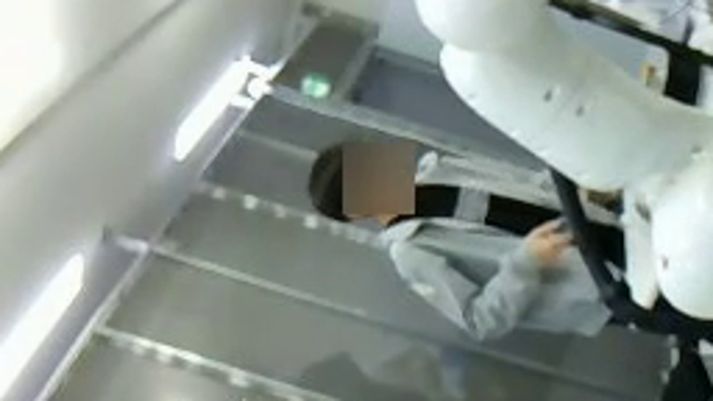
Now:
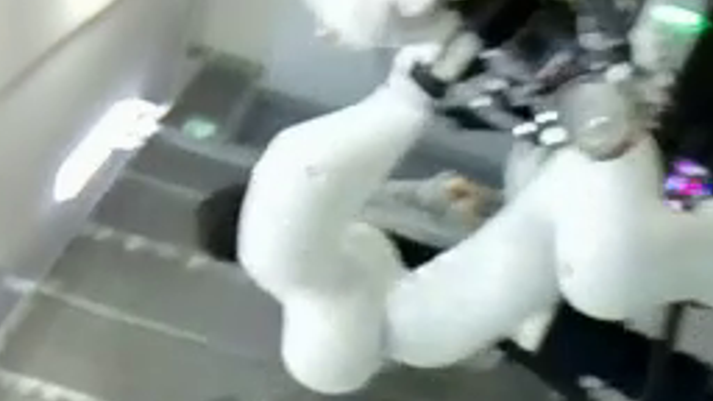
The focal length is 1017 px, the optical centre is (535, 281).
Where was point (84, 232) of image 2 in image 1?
[199, 192]
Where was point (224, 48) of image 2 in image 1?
[337, 7]
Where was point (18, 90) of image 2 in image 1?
[124, 56]
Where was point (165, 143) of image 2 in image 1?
[278, 103]
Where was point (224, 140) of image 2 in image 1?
[338, 99]
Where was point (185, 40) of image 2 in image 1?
out of view
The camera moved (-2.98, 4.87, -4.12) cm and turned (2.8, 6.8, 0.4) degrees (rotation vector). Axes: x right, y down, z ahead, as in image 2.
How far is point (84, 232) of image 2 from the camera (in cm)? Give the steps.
Match in image 1: (199, 192)
Lens distortion: too large to triangulate
Depth ≈ 436.7 cm
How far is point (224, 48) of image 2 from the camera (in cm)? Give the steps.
Match in image 1: (337, 7)
Lens distortion: too large to triangulate
Depth ≈ 595.4 cm
